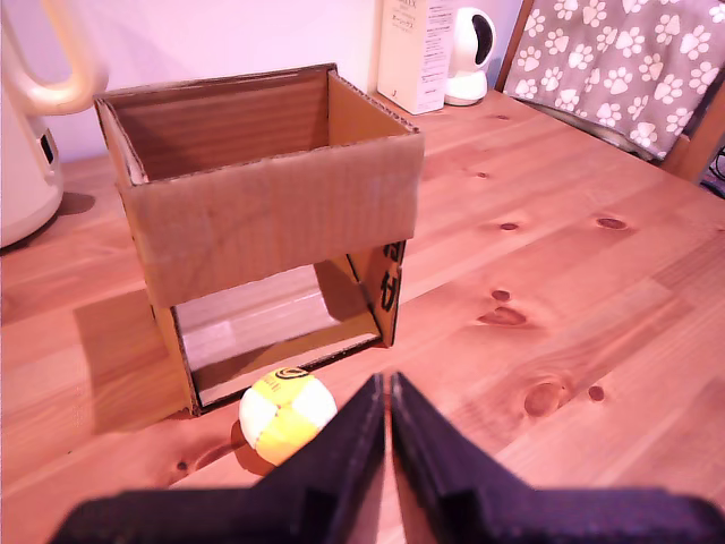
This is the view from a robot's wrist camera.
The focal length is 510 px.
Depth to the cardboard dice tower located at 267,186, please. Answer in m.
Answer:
around 0.248 m
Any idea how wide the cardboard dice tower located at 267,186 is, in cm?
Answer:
around 15.2 cm
